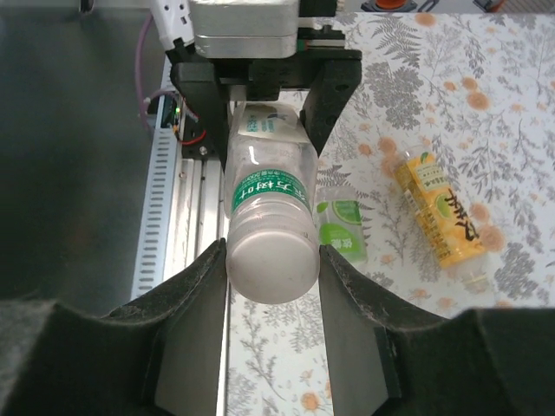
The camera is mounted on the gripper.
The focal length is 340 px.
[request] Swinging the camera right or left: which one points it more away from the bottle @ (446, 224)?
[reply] left
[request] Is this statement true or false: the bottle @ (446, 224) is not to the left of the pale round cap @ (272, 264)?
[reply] true
